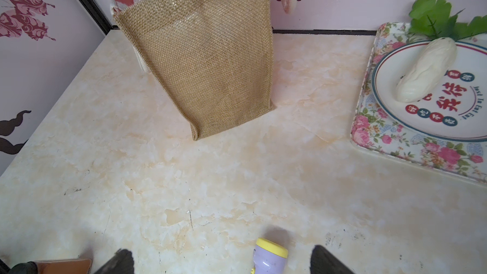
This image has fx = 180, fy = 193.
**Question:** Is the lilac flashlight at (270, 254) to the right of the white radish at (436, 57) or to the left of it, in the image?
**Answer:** left

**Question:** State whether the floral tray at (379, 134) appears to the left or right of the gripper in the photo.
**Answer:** right

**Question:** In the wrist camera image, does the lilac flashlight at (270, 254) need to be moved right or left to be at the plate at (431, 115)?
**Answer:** right

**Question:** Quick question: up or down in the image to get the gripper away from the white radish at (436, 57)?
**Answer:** down

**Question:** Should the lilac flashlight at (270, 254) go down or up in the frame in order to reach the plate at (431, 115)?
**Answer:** up

